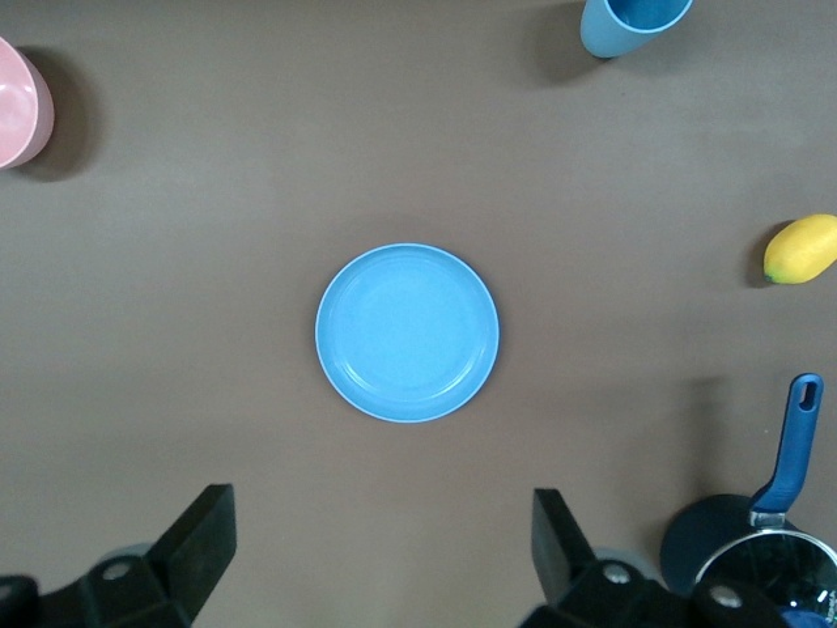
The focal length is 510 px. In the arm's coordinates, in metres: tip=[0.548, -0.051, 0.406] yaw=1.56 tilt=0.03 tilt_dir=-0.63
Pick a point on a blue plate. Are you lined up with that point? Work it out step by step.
Blue plate: pixel (408, 326)
Going straight down, the gripper lands at: (415, 318)
Offset right in the picture ≈ -0.008 m
Offset up in the picture ≈ -0.008 m
Picture right, in the arm's axes = (cos(yaw), sin(yaw)) = (cos(1.56), sin(1.56)) = (0.011, 1.000)
Picture up, in the arm's axes = (-sin(yaw), cos(yaw)) = (-1.000, 0.011)
Move = offset right * picture right + offset up * picture up = -0.008 * (0.011, 1.000) + (-0.008) * (-1.000, 0.011) = (0.008, -0.008) m
New position = tip + move = (0.548, -0.051) + (0.008, -0.008) = (0.556, -0.059) m
Length of the move = sqrt(0.008^2 + (-0.008)^2) = 0.011 m
Lined up (within 0.02 m)? 0.011 < 0.02, so yes
